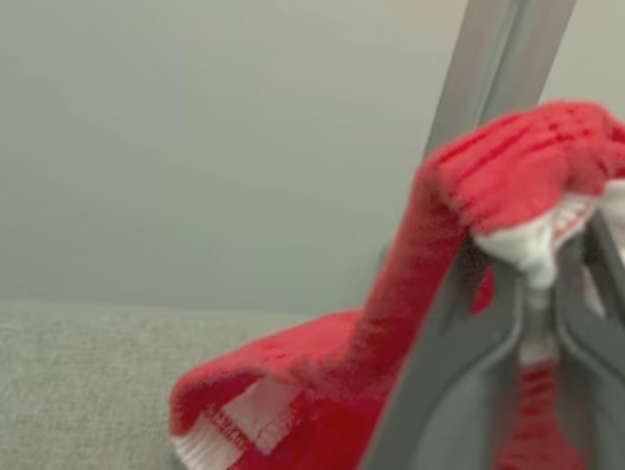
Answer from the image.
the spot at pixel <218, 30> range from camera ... 20.6 inches
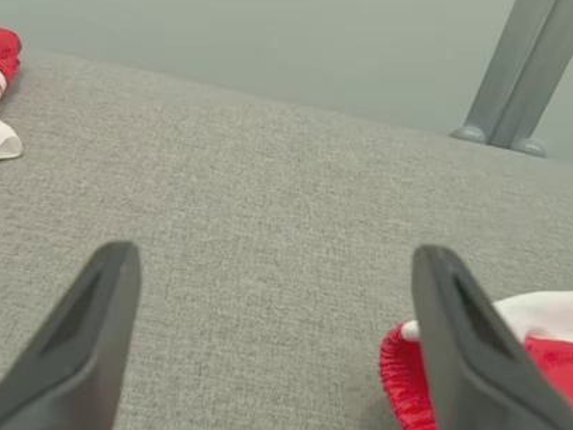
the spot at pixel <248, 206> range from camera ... 12.3 inches
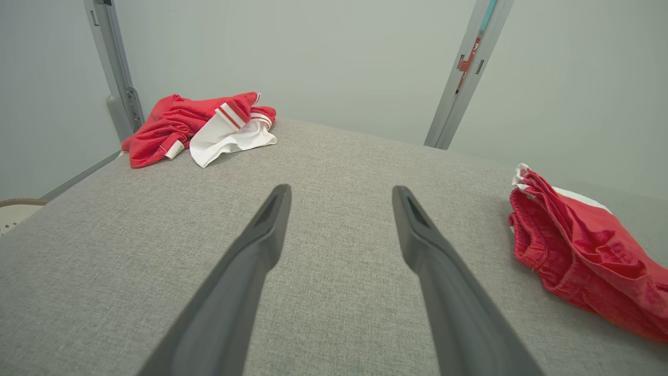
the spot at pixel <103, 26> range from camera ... 25.6 inches
